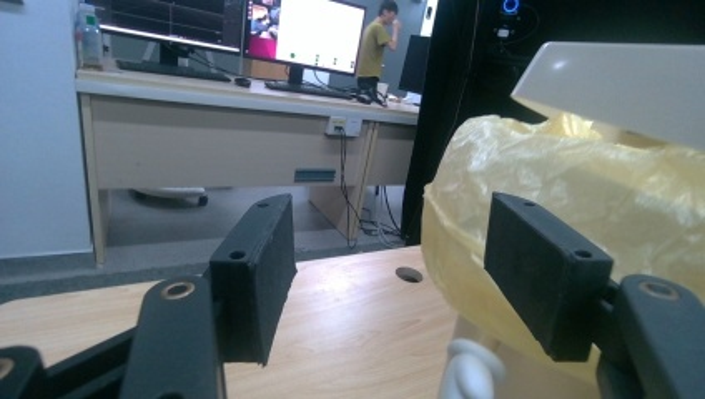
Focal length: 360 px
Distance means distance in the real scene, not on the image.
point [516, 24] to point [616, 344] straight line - 5.4 ft
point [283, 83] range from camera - 5.9 ft
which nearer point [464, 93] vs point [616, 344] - point [616, 344]
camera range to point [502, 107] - 4.8 ft
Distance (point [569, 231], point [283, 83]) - 6.1 ft
